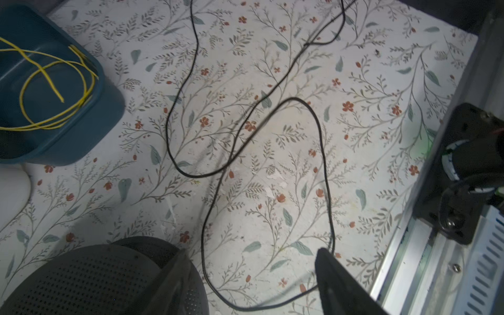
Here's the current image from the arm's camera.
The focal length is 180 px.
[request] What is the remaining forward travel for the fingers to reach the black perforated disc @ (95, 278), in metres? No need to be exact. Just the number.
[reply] 0.05
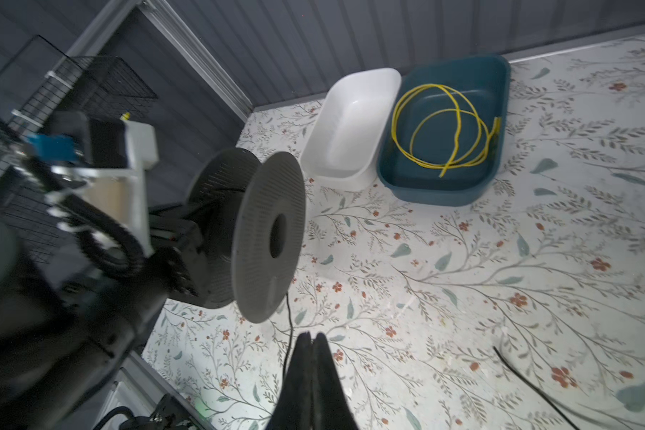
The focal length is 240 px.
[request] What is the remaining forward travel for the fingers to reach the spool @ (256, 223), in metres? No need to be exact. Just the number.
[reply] 0.15
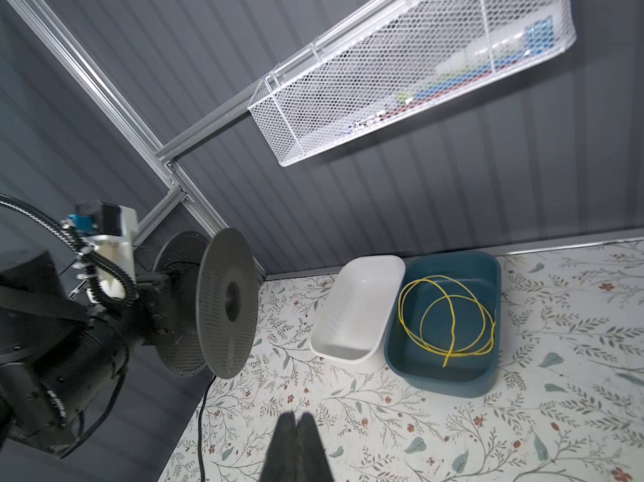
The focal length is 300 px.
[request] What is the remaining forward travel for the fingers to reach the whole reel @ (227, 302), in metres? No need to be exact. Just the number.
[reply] 0.29
